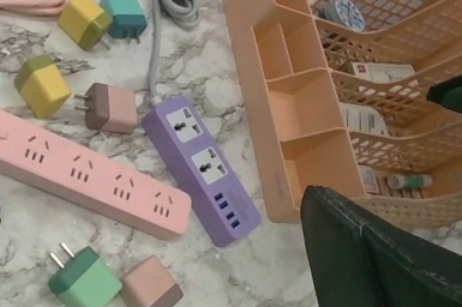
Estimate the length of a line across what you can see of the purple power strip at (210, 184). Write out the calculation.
True span ≈ 15.7 cm
Endpoints: (160, 103), (242, 236)
Apparent span = √((242 - 160)² + (236 - 103)²) = 156 px
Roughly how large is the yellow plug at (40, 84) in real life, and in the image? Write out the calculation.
True span ≈ 5.2 cm
Endpoints: (27, 60), (55, 111)
Apparent span = √((55 - 27)² + (111 - 60)²) = 58 px
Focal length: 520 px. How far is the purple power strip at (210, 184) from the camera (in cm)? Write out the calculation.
Depth = focal length × true span / apparent span = 520 × 15.7 / 156 = 52.3 cm
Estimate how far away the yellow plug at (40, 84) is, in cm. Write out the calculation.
Depth = focal length × true span / apparent span = 520 × 5.2 / 58 = 46.6 cm
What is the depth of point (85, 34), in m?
0.535
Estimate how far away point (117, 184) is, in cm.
46.8
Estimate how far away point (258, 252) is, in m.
0.557
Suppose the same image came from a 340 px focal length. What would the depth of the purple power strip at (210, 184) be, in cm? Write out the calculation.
Depth = focal length × true span / apparent span = 340 × 15.7 / 156 = 34.2 cm
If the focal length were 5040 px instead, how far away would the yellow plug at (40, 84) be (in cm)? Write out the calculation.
Depth = focal length × true span / apparent span = 5040 × 5.2 / 58 = 451.9 cm
